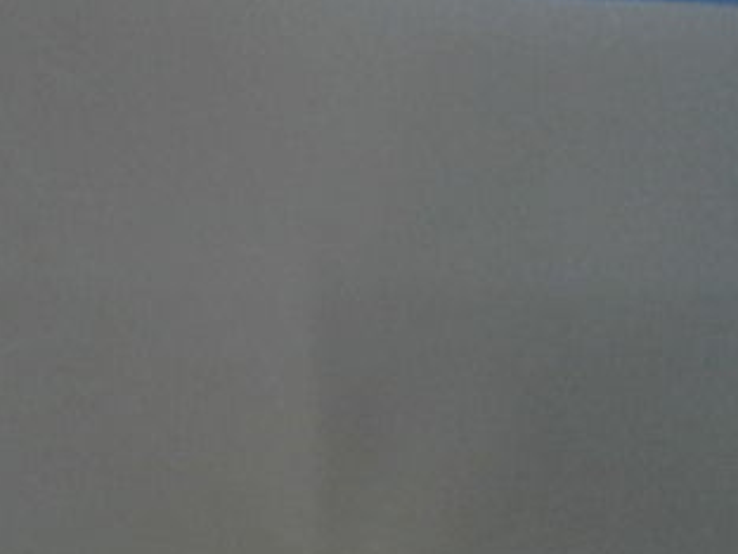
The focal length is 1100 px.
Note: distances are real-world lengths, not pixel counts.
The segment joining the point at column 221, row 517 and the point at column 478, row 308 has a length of 7.9 centimetres.
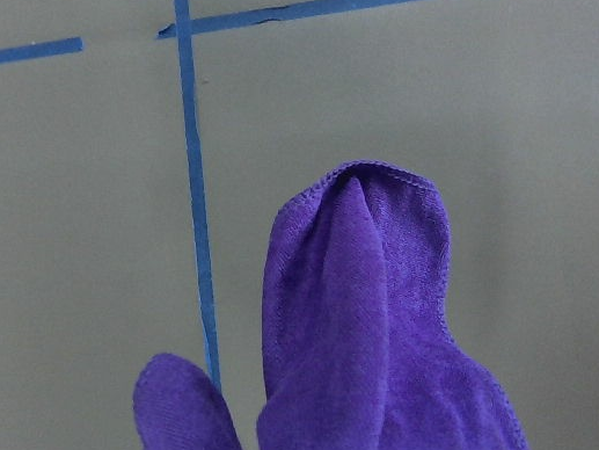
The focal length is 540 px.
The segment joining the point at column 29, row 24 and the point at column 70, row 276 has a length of 17.8 centimetres.
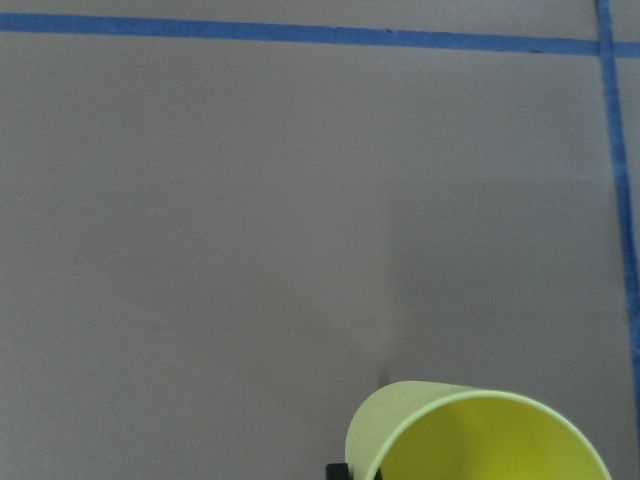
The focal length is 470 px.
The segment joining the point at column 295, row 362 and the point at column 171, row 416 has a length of 6.3 centimetres.
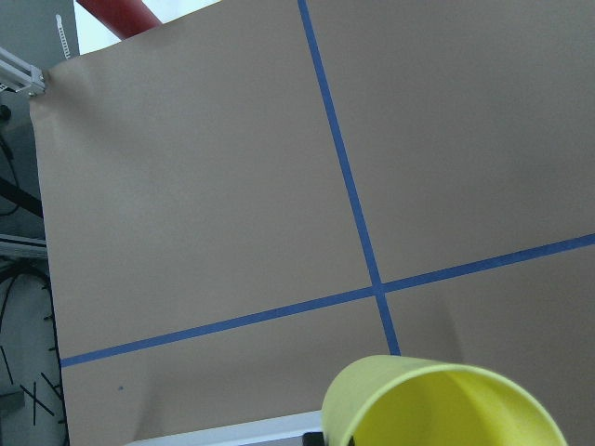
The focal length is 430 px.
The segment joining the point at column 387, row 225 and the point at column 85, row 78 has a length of 44.8 centimetres.
